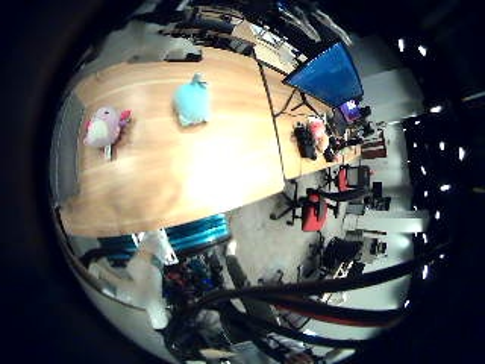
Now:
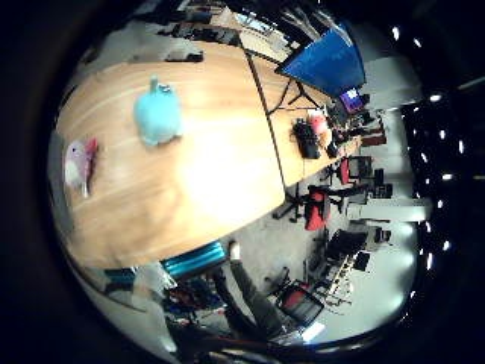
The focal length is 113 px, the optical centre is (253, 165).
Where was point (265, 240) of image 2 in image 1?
[262, 240]
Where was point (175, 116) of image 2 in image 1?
[205, 105]
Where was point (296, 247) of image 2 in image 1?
[291, 251]
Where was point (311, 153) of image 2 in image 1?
[308, 153]
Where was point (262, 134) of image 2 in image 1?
[268, 131]
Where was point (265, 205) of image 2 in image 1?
[265, 189]
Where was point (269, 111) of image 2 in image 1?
[274, 114]
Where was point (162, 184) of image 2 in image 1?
[186, 157]
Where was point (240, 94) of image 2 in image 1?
[253, 98]
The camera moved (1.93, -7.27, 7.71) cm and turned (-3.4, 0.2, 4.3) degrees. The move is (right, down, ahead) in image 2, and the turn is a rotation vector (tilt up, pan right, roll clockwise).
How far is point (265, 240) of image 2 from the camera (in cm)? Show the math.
In image 1: (262, 240)
Lens distortion: too large to triangulate
Depth by eye ≈ 122.1 cm
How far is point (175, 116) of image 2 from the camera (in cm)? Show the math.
In image 1: (205, 105)
Lens distortion: too large to triangulate
Depth by eye ≈ 20.8 cm
